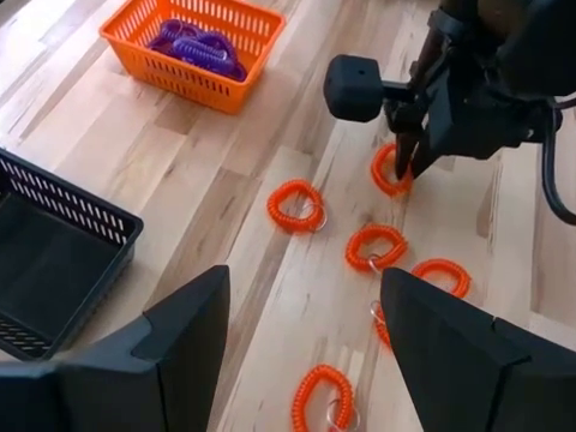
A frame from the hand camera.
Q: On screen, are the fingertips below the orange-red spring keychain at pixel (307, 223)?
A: Yes.
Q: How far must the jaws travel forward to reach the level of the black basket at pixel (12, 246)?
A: About 19.1 centimetres along the axis.
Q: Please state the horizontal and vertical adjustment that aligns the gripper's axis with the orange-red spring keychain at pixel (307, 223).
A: The gripper should go 1.6 centimetres right and 6.8 centimetres down.
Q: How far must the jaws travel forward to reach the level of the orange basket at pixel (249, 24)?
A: About 37.0 centimetres along the axis.
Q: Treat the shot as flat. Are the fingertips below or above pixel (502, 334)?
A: In the shot, the fingertips are above pixel (502, 334).
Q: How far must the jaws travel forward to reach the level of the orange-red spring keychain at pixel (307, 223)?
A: About 23.2 centimetres along the axis.
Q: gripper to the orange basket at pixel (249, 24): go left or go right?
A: Left, judging by the image.
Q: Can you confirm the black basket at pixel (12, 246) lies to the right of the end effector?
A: No
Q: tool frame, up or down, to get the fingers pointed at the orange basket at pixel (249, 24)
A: To aim directly at the orange basket at pixel (249, 24), the end effector must shift, in its own frame, up.
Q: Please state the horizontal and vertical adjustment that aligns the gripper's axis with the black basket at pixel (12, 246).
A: In gripper coordinates, pointing the fingers straight at the black basket at pixel (12, 246) calls for a shift of 22.8 centimetres left and 7.3 centimetres down.
